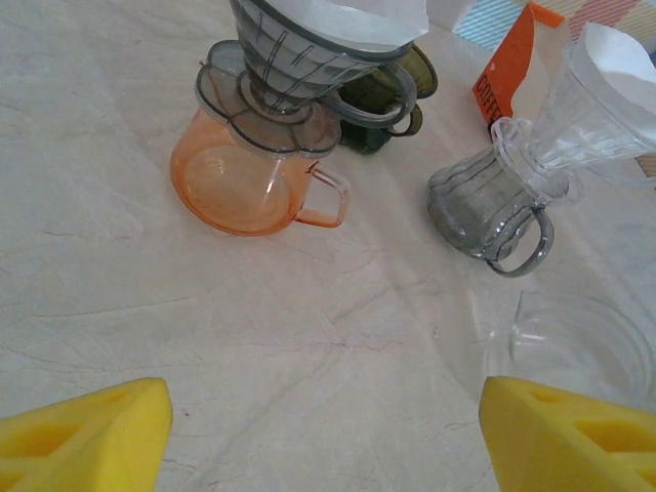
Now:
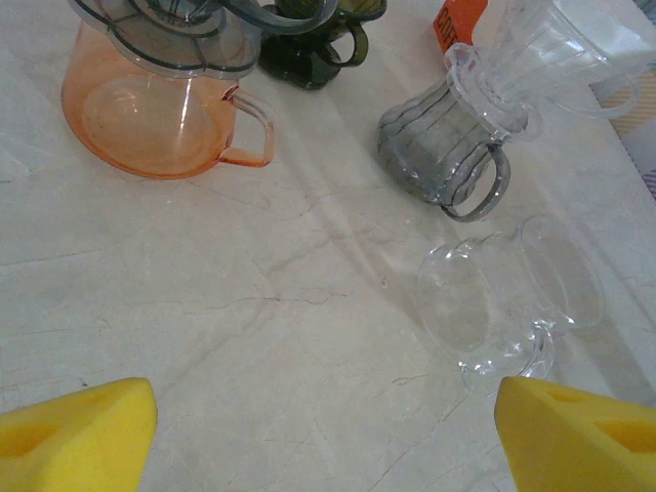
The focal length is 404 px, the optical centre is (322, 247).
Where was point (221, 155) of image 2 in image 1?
[297, 216]
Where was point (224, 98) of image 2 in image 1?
[308, 172]
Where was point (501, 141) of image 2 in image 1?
[544, 205]
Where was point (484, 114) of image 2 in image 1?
[528, 181]
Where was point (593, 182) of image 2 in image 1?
[633, 237]
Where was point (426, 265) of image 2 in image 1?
[473, 317]
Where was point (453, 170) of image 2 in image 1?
[498, 229]
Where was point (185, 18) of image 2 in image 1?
[281, 110]
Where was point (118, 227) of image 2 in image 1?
[211, 277]
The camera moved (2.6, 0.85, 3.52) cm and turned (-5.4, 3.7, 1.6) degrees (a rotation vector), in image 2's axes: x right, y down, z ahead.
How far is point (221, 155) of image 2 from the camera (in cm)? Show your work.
Same point in image 1: (297, 216)
Lens distortion: small
Corrected for the turn = (297, 216) rotated by (5.4, -3.7, -1.6) degrees = (269, 178)
Shift in x = 269 - 221 = 48 px
Pixels from centre = 269 - 322 = -53 px
Depth = (focal length × move right - pixels from centre × move ahead) / shift = (404 × 2.6 - (-53) × 3.52) / 48 = (1050.4 - (-186.56)) / 48 = 1236.96 / 48 = 25.8 cm
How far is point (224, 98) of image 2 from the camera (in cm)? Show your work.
Same point in image 1: (308, 172)
Lens distortion: small
Corrected for the turn = (308, 172) rotated by (5.4, -3.7, -1.6) degrees = (278, 132)
Shift in x = 278 - 224 = 54 px
Pixels from centre = 278 - 322 = -44 px
Depth = (focal length × move right - pixels from centre × move ahead) / shift = (404 × 2.6 - (-44) × 3.52) / 54 = (1050.4 - (-154.88)) / 54 = 1205.28 / 54 = 22.3 cm
